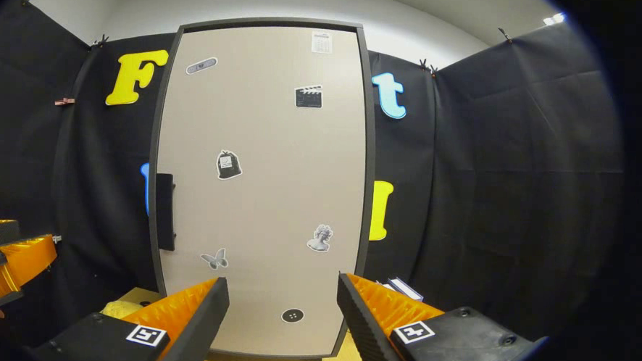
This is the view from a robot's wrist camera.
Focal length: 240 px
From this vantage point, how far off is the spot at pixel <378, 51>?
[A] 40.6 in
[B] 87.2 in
A
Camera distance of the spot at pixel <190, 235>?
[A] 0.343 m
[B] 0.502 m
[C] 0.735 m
A
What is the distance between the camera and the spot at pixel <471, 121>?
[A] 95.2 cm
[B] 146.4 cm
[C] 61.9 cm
A
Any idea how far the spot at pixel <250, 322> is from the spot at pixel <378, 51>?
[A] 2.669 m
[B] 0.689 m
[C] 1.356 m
C
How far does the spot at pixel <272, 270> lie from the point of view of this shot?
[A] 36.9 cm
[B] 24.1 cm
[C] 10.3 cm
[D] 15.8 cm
A
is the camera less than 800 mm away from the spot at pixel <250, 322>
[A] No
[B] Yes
B
